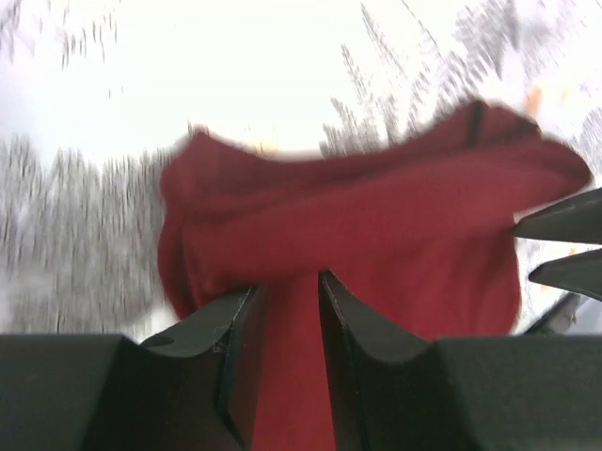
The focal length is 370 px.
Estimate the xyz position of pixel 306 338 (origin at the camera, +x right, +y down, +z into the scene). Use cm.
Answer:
(0.6, 5.0, 16.7)

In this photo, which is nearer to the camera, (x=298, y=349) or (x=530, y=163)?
(x=298, y=349)

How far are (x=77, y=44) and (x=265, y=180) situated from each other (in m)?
0.072

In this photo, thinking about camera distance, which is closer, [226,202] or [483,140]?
[226,202]

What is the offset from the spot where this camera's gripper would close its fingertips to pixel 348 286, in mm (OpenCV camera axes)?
(27, 9, 25)

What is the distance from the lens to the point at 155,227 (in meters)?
0.134

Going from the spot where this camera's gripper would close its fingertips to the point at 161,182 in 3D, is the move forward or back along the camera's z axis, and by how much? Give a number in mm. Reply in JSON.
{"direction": "back", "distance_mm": 23}

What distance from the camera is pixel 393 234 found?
15.9 cm

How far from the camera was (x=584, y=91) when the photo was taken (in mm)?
284

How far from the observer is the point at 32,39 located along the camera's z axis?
96 mm

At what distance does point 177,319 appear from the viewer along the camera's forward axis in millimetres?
152

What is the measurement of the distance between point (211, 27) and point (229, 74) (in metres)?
0.016

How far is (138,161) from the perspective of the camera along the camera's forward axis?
0.122 metres

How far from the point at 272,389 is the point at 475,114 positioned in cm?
18.2

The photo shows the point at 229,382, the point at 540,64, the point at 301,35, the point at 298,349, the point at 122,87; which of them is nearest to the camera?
the point at 229,382

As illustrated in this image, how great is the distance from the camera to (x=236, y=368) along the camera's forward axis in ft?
0.249

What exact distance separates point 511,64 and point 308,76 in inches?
5.84

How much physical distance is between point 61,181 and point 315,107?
3.81 inches

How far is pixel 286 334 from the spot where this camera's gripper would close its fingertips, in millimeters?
30

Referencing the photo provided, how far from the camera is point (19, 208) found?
0.108 m

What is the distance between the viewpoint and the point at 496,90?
0.718 ft

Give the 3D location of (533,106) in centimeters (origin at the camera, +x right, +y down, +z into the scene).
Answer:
(16.5, -8.4, 25.0)

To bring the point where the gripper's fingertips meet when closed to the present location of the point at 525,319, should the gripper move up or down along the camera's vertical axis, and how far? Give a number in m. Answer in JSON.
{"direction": "down", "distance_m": 0.085}

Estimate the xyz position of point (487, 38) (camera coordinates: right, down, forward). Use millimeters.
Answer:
(105, -103, 198)

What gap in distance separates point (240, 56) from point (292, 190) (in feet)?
0.167

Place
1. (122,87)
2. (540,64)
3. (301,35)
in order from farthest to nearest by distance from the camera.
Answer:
(540,64) > (301,35) > (122,87)

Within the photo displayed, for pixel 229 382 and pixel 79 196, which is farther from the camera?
pixel 79 196
